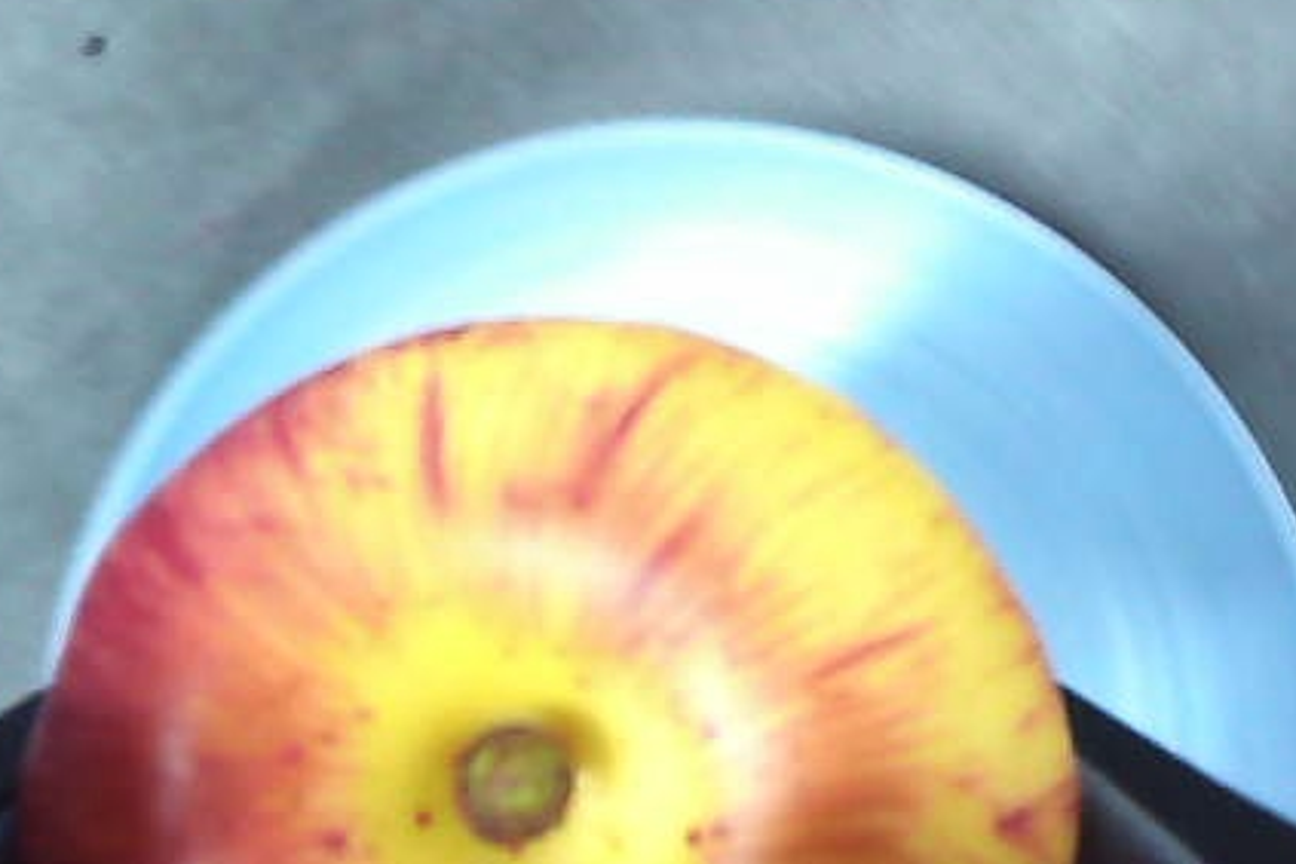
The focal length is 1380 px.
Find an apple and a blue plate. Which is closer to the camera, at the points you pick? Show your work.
Apple: at (553, 669), depth ≈ 8.6 cm
Blue plate: at (825, 255), depth ≈ 22.9 cm
Depths: 8.6 < 22.9
Answer: apple
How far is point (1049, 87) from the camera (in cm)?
23.7
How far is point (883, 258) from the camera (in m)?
0.228
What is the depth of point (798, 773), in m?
0.084
